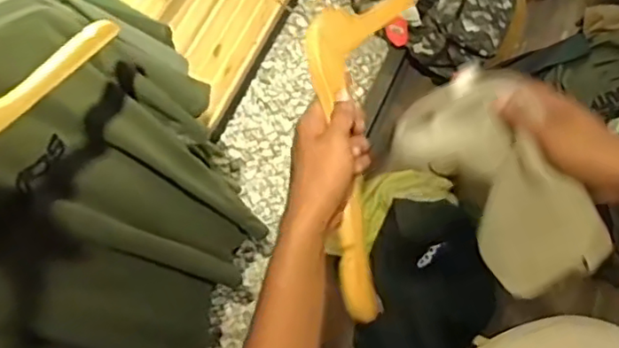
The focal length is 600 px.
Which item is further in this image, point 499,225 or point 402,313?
point 402,313

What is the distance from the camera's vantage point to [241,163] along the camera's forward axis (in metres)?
1.679

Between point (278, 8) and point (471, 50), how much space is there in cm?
54.0

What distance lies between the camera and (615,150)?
451 mm

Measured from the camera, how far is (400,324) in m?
1.437

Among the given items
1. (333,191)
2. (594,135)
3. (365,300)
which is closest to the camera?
(594,135)

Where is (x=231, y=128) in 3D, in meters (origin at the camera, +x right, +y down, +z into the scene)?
(-0.192, -0.124, 1.686)

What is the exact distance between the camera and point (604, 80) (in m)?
1.238

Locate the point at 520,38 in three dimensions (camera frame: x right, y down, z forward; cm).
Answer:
(61.3, -39.6, 165.0)

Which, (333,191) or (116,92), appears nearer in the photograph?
(333,191)

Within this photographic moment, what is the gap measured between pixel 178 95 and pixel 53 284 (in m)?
0.299

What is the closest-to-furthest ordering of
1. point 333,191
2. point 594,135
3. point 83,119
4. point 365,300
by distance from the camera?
point 594,135, point 333,191, point 365,300, point 83,119

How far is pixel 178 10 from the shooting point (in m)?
1.364

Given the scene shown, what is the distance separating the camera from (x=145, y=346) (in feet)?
3.771

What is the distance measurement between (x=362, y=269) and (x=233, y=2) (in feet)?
3.631

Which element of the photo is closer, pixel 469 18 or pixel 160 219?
pixel 160 219

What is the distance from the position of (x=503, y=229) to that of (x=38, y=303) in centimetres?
63.8

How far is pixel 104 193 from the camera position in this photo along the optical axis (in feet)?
3.050

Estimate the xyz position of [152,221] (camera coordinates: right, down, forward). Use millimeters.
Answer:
(-237, 73, 1051)

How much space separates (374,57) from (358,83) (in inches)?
3.62

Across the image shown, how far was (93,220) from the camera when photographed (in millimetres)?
935

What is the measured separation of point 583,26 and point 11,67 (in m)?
1.150

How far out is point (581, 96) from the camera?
122.1cm
